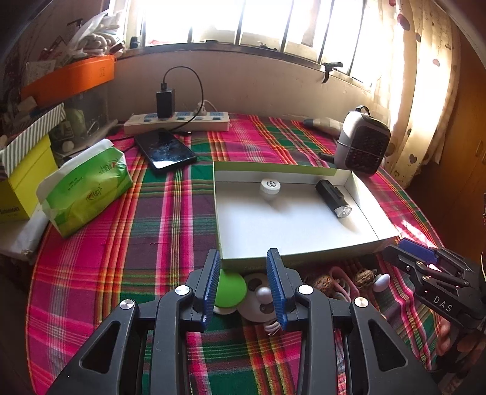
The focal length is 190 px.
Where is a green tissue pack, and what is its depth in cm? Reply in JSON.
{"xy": [83, 190], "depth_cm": 17.2}
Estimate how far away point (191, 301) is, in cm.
7.4
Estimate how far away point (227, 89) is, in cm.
48.2
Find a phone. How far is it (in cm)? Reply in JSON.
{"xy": [166, 154], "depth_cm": 29.0}
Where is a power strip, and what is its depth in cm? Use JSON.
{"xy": [215, 121], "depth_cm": 38.5}
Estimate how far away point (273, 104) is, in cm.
53.8
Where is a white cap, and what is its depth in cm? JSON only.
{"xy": [270, 187], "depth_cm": 24.4}
